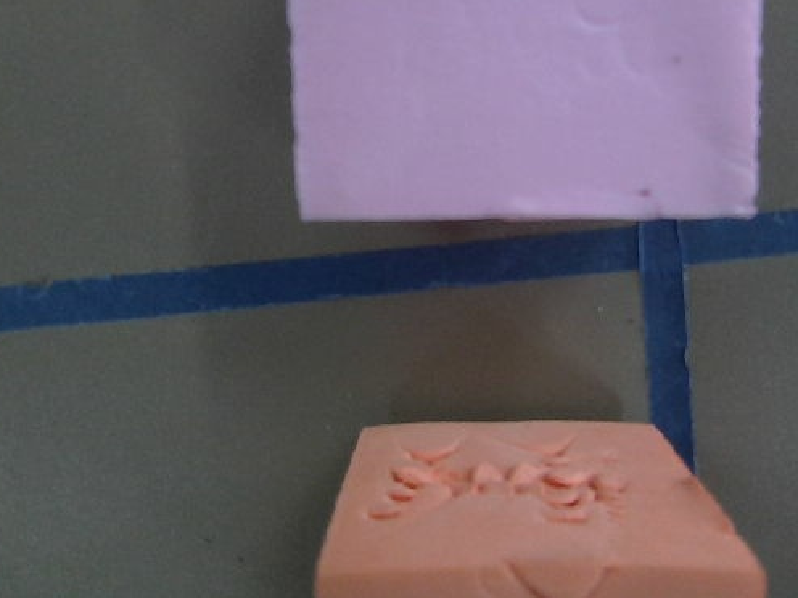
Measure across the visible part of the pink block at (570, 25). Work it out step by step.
Actual size ≈ 6.2 cm
Endpoints: (292, 25), (760, 25)
Apparent size = 760 - 292 = 468 px
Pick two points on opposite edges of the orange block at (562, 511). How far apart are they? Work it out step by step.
Actual size ≈ 6.1 cm
Endpoints: (333, 511), (724, 511)
Apparent size = 724 - 333 = 391 px
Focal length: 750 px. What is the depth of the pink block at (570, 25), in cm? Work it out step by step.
Distance = focal length * actual size / apparent size = 750 * 6.2 / 468 = 9.9 cm
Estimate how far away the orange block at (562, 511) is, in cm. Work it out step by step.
Distance = focal length * actual size / apparent size = 750 * 6.1 / 391 = 11.7 cm
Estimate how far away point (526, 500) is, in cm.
12.0
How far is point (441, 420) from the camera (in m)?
0.166
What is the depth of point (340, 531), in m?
0.111
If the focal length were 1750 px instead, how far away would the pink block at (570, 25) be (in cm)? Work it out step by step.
Distance = focal length * actual size / apparent size = 1750 * 6.2 / 468 = 23.2 cm
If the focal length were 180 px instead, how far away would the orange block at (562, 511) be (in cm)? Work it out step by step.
Distance = focal length * actual size / apparent size = 180 * 6.1 / 391 = 2.8 cm
